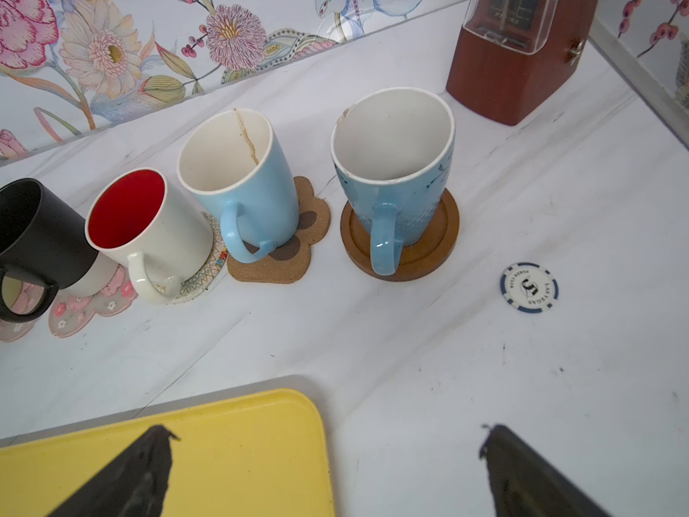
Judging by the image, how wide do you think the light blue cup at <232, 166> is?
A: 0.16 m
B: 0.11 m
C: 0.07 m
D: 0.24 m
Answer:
C
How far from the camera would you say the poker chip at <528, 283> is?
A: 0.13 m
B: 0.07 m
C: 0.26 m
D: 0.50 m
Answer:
C
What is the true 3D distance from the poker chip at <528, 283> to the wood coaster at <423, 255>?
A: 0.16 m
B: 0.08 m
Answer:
B
